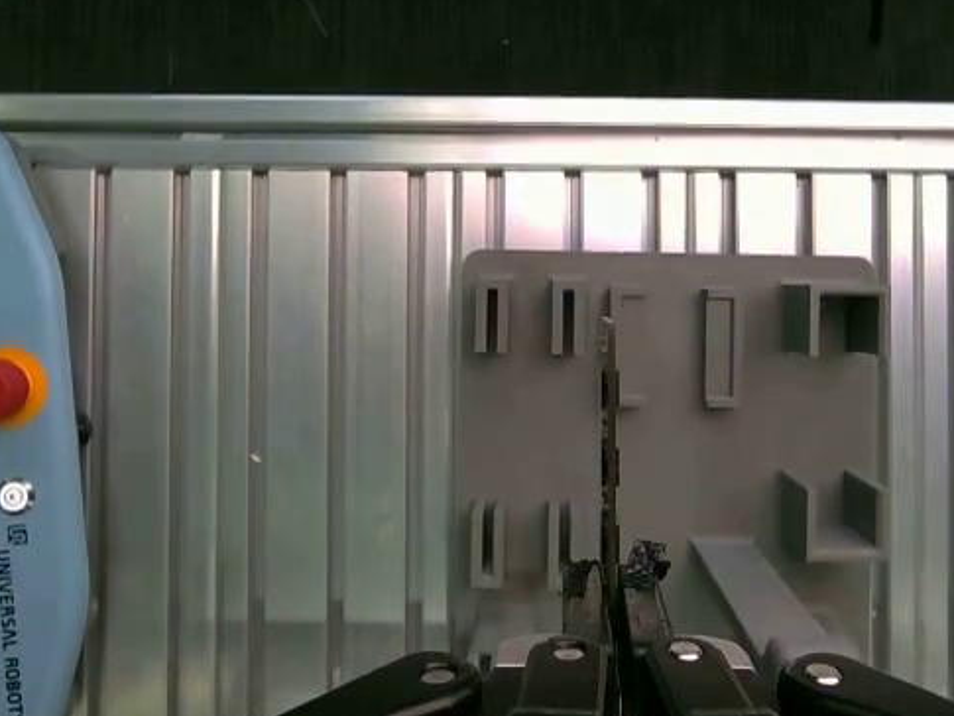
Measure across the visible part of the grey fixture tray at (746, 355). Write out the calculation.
Actual size ≈ 21.2 cm
Opposite edges: (454, 455), (875, 462)
Apparent size = √((875 − 454)² + (462 − 455)²) = 421 px
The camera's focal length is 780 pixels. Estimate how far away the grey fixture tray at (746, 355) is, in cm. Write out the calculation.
Distance from the camera = focal length × actual size / apparent size = 780 × 21.2 / 421 = 39.3 cm
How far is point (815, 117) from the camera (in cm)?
40.1
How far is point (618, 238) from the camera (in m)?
0.397
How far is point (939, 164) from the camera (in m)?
0.403
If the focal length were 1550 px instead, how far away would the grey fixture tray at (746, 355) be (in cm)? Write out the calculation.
Distance from the camera = focal length × actual size / apparent size = 1550 × 21.2 / 421 = 78.1 cm
